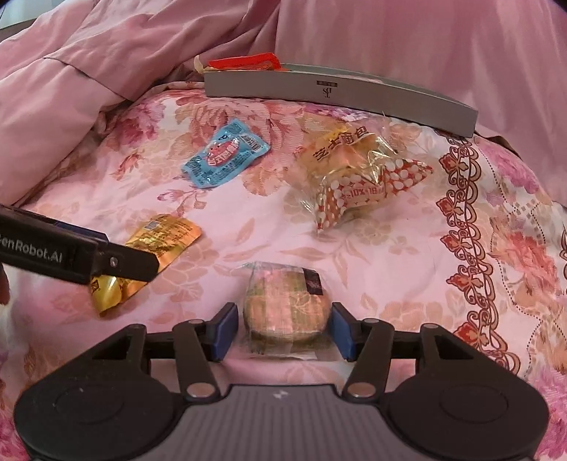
Between the point at (110,269) and the flat grey box @ (334,88), the one that lies farther from the camera is the flat grey box @ (334,88).
The red wrapper @ (242,62) appears at a camera distance of 26.7 cm.
The estimated depth of the point at (213,223) from the camera is 22.0 cm.
Measured from the camera, the point at (438,127) is 25.4 cm away.
The 3D distance between the red wrapper @ (242,62) and the flat grey box @ (334,88) comes to 10.8 cm.
Of the point at (268,89) and the point at (314,54), the one nearer the lens is the point at (268,89).
The distance from the camera to the point at (302,10) is 39.3 cm.
The depth of the point at (435,39) is 36.6 cm.
